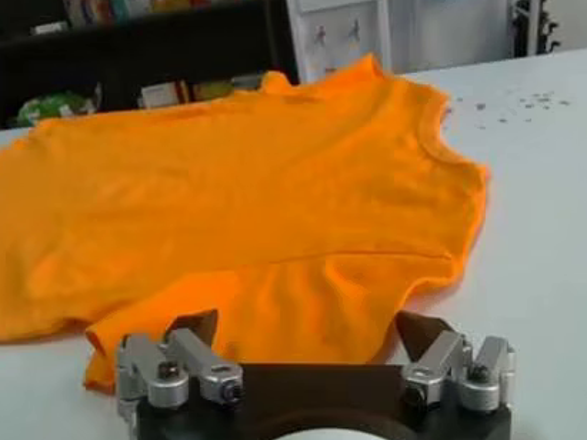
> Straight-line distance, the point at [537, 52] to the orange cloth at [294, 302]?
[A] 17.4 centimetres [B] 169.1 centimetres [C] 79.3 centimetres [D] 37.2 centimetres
B
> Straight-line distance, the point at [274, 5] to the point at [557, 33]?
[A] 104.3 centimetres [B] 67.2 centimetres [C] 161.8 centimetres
A
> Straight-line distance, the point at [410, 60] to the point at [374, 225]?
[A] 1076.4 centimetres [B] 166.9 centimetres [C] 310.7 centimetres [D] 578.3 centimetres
B
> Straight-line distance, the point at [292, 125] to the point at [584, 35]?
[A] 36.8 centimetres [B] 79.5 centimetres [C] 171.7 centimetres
C
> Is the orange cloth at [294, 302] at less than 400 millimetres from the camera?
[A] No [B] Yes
B
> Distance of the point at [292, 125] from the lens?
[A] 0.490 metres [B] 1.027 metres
A
